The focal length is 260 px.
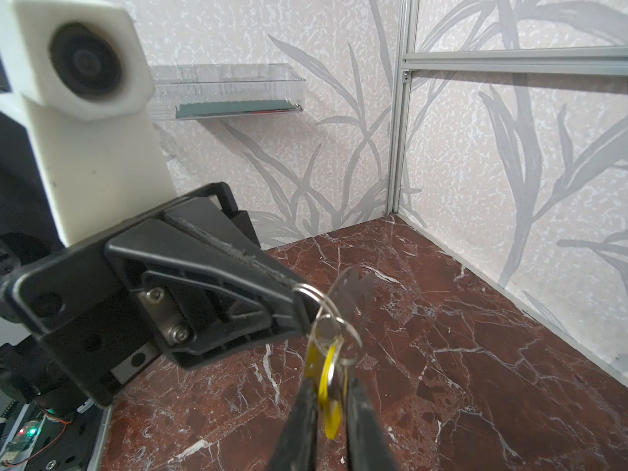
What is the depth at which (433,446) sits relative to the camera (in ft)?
1.09

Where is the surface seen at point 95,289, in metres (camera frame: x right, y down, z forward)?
(-0.083, 0.019, 0.106)

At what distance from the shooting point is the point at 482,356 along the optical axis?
422 millimetres

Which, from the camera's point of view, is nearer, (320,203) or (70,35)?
(70,35)

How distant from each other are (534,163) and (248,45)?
0.60 m

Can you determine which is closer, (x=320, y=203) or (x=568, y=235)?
(x=568, y=235)

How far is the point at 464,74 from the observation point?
54.1 cm

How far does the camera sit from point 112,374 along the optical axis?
0.12 meters

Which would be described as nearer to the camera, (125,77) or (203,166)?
(125,77)

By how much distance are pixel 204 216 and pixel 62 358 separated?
7.0 centimetres

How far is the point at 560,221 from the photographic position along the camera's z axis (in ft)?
1.43

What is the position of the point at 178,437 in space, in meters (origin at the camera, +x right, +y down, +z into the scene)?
(-0.184, 0.260, 0.373)

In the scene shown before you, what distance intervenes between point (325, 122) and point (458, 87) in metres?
0.31

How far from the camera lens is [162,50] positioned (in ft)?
1.74

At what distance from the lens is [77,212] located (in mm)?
116

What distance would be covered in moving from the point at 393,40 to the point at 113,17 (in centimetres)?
73.5

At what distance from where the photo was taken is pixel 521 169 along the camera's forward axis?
0.48 meters
